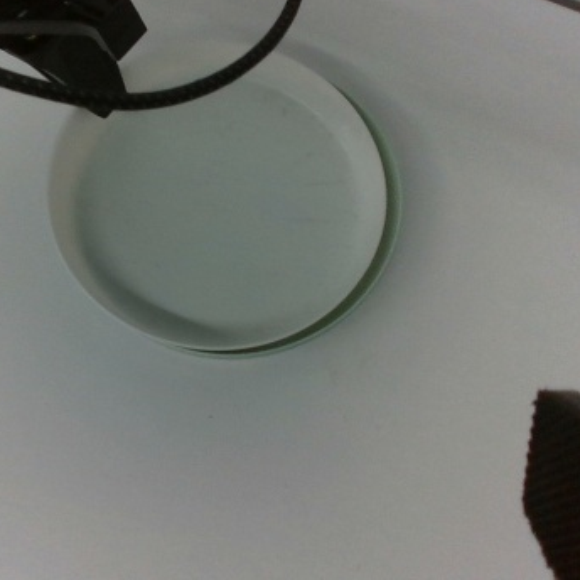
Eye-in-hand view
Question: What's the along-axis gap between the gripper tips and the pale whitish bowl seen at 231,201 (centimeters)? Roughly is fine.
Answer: 33

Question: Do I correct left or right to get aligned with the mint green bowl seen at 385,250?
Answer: right

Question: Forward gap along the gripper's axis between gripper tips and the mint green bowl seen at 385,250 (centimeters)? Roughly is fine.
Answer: 30

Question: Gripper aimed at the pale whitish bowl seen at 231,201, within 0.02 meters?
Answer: No

